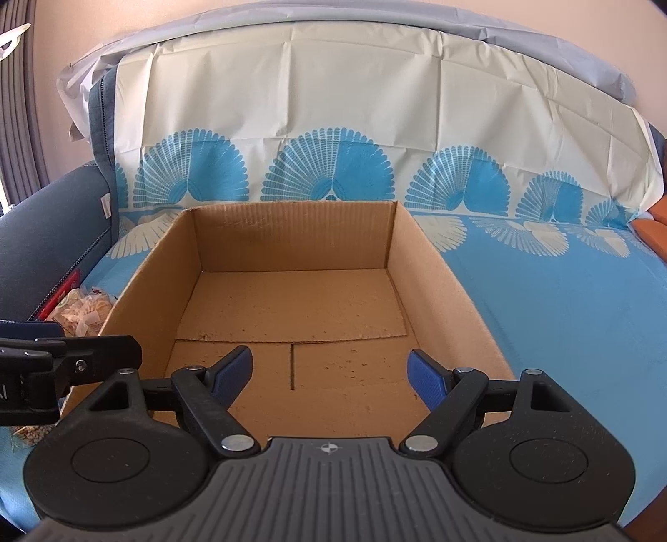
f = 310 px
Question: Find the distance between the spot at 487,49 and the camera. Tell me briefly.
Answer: Close to 513 mm.

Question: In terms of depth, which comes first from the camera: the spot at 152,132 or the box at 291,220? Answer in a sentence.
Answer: The nearer one is the box at 291,220.

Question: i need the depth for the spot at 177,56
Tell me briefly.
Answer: Estimated at 477 mm.

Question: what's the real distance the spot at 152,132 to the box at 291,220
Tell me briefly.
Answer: Roughly 423 mm in a straight line.

